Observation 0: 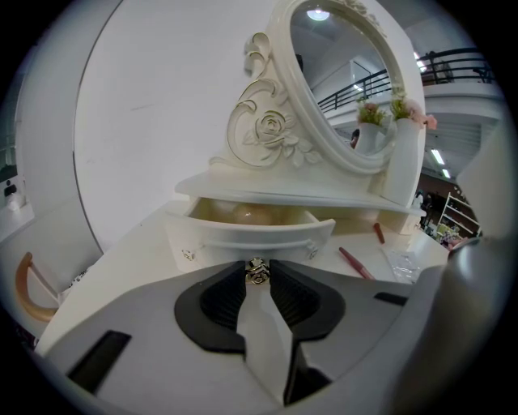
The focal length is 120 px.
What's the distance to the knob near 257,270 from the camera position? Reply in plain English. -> The scene depth at the knob near 257,270 is 4.1 in.
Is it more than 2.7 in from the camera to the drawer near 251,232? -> Yes
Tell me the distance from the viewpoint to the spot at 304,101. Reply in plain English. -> In this image, the depth of the spot at 304,101 is roughly 7.4 in.
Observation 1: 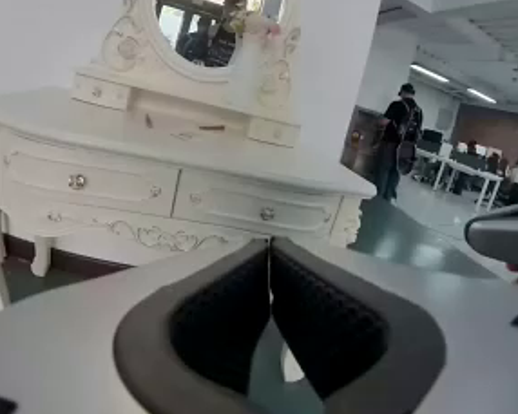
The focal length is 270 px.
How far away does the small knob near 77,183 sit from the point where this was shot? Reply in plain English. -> Seen from the camera, the small knob near 77,183 lies at a depth of 20.1 in.
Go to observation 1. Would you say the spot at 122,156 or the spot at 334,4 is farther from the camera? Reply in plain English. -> Of the spot at 122,156 and the spot at 334,4, the one sitting further away is the spot at 334,4.
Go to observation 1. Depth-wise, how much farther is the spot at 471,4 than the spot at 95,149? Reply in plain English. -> The spot at 471,4 is more remote from the camera than the spot at 95,149 by 51.0 in.
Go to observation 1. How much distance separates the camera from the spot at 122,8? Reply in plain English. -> The distance between the camera and the spot at 122,8 comes out to 25.6 in.
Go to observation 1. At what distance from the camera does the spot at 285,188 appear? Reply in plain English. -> In camera coordinates, the spot at 285,188 has a depth of 24.4 in.
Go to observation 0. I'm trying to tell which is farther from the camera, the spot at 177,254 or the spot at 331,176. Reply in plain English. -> Comparing how far the spot at 177,254 and the spot at 331,176 are from the camera, the farther is the spot at 331,176.
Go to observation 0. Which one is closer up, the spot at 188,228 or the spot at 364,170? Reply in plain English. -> Between the spot at 364,170 and the spot at 188,228, the nearer to the camera turns out to be the spot at 188,228.
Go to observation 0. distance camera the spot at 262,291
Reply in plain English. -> The camera sees the spot at 262,291 at a depth of 5.0 in.
